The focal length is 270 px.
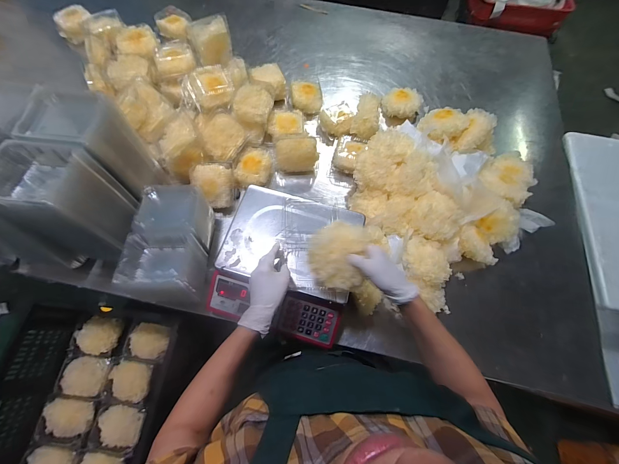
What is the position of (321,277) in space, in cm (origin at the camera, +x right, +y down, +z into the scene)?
(2.0, 7.8, 46.4)

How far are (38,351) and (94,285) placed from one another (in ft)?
0.805

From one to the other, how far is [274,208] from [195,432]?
431 millimetres

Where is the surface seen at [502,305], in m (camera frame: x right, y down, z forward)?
(0.487, 0.187, 0.675)

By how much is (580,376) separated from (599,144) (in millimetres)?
693

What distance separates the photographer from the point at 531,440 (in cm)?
121.1

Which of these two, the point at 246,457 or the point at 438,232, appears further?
the point at 438,232

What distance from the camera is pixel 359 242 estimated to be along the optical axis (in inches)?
17.49

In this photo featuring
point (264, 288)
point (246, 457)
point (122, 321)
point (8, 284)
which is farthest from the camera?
point (8, 284)

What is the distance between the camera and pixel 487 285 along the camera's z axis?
2.258ft

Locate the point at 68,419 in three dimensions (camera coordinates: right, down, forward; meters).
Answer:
(-0.636, 0.495, 0.706)

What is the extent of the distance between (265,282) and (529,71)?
43.65 inches

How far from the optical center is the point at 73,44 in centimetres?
97.4

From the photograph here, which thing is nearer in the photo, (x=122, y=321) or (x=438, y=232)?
(x=438, y=232)

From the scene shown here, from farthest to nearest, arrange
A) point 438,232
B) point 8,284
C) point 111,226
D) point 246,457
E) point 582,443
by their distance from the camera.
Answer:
point 8,284 → point 582,443 → point 438,232 → point 111,226 → point 246,457

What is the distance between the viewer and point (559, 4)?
1574 millimetres

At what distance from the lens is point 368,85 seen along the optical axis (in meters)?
0.942

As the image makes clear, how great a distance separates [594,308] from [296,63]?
1.135m

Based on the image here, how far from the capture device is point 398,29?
1031mm

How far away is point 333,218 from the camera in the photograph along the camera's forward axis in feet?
2.078

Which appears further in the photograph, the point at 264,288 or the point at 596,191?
the point at 596,191

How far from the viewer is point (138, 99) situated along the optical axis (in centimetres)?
67.5

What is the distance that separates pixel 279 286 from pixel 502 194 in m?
0.621
